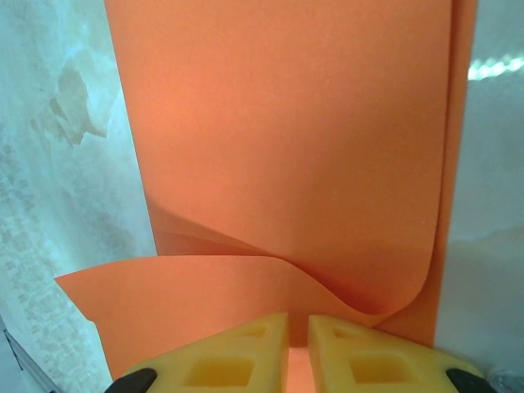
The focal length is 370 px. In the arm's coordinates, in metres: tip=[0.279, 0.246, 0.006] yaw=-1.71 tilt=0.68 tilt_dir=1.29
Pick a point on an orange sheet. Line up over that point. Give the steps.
Orange sheet: pixel (295, 116)
Where the gripper would land: (304, 329)
Offset right in the image ≈ 0.000 m
Offset up in the image ≈ 0.053 m
Image right, in the arm's axes = (cos(yaw), sin(yaw)) = (cos(-1.71), sin(-1.71)) = (-0.139, -0.990)
Image up, in the arm's axes = (-sin(yaw), cos(yaw)) = (0.990, -0.139)
Move = offset right × image right + offset up × image up = 0.000 × (-0.139, -0.990) + 0.053 × (0.990, -0.139) = (0.052, -0.007) m
Goal = tip + move = (0.279, 0.246) + (0.052, -0.007) = (0.331, 0.239) m
Distance to move = √(0.052² + (-0.007)²) = 0.052 m
Lined up before the move (within 0.02 m)? 0.052 ≥ 0.02, so no
